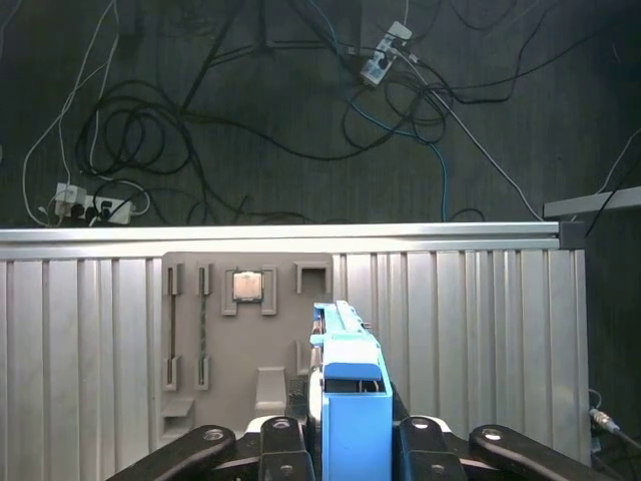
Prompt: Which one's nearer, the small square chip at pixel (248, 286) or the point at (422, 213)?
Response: small square chip at pixel (248, 286)

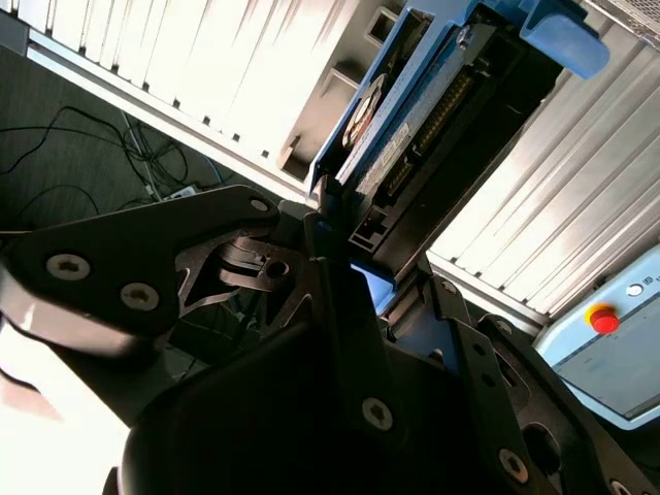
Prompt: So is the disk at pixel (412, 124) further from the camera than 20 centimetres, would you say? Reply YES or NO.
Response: NO

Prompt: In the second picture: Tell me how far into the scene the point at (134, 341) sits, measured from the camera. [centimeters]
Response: 6.4

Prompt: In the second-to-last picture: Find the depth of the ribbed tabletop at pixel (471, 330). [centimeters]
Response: 51.2

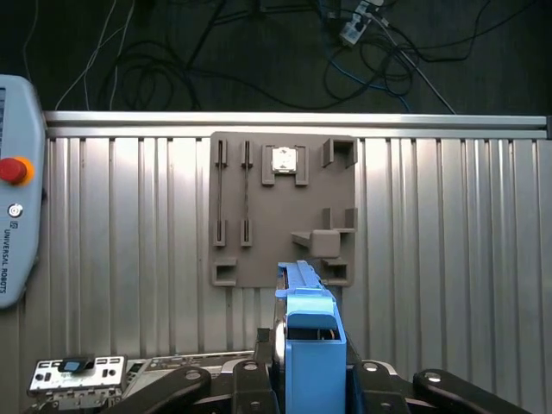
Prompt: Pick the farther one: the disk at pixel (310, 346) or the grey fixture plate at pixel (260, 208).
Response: grey fixture plate

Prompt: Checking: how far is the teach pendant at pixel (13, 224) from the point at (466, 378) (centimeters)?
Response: 65.7

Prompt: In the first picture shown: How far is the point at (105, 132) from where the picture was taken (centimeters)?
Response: 123.7

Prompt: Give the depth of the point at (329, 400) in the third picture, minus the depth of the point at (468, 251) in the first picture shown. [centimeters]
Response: -40.4

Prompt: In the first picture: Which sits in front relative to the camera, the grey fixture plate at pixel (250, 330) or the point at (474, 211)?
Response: grey fixture plate at pixel (250, 330)

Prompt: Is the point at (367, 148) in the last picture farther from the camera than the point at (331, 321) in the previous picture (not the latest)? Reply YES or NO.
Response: YES

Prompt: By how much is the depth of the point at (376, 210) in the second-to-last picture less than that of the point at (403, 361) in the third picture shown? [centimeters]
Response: 36.9

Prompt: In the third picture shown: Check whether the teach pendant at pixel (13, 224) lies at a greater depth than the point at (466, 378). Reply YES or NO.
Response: NO

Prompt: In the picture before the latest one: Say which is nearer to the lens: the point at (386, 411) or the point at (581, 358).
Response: point at (386, 411)

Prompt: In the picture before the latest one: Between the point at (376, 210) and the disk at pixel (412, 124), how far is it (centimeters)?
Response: 2.7

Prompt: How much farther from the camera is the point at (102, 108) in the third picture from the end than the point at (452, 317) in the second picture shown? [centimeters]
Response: 112.5

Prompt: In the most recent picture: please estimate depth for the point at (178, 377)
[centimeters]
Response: 10.4

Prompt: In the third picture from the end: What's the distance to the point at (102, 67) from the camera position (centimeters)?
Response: 124.0

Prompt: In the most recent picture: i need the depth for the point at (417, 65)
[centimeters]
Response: 132.8

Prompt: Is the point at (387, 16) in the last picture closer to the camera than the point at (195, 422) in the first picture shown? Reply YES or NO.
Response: NO

